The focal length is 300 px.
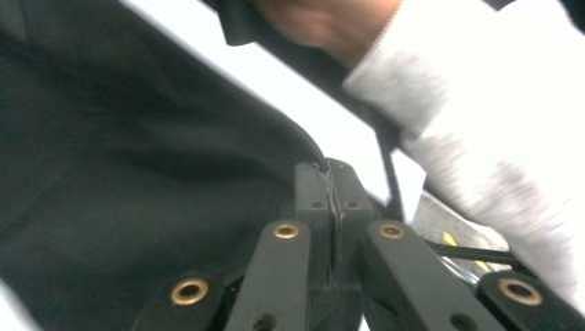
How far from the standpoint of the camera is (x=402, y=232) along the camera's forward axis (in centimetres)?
7.1

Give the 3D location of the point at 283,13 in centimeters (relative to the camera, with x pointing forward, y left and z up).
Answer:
(17.8, 0.5, 9.1)

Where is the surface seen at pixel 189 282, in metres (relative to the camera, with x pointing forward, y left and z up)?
(0.061, 0.021, -0.024)

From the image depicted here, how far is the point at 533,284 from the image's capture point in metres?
0.06

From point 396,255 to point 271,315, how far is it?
0.098 feet

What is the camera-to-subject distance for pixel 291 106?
1.240 ft

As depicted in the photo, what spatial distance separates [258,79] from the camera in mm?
384

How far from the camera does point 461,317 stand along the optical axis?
0.05 m

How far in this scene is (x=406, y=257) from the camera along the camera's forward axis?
0.06 meters

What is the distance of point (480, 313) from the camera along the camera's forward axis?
0.163ft

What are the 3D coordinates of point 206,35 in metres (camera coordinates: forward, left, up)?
(0.394, 0.112, 0.172)

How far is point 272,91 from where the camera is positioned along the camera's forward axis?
14.96 inches

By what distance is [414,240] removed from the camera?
0.223ft
